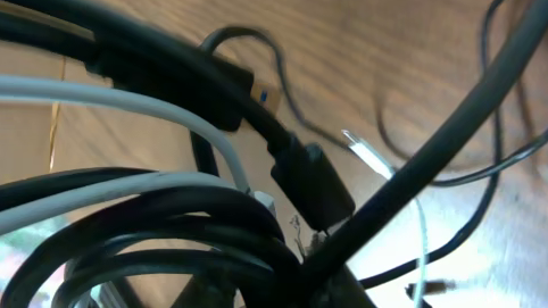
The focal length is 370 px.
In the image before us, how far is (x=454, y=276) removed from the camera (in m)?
0.250

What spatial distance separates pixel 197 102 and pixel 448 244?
212 millimetres

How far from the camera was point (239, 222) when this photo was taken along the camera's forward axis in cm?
9.9

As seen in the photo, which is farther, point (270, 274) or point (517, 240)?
point (517, 240)

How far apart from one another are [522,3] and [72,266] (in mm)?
260

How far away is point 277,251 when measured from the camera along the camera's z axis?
86 millimetres

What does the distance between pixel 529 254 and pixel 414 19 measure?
0.544ft

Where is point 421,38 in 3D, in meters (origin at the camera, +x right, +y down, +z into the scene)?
(0.103, -0.081, 0.256)

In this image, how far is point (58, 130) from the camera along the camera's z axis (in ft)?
2.526

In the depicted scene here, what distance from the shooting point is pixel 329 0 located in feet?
0.998

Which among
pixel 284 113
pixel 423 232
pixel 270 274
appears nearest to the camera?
pixel 270 274

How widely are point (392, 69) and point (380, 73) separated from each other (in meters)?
0.010

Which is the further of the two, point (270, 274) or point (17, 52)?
point (17, 52)

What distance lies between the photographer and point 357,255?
11.75 inches

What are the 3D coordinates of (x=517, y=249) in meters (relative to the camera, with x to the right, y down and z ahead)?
(0.146, 0.057, 0.225)

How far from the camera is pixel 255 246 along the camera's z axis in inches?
3.74

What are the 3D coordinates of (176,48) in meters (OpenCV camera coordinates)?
(-0.028, -0.031, 0.105)

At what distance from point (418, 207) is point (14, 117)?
797 mm

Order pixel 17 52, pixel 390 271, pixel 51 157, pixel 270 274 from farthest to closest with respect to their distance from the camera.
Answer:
pixel 51 157, pixel 17 52, pixel 390 271, pixel 270 274

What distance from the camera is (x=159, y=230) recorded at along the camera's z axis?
3.69 inches

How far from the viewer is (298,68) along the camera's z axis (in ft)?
1.080

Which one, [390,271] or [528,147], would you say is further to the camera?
[390,271]

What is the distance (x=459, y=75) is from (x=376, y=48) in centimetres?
6.4
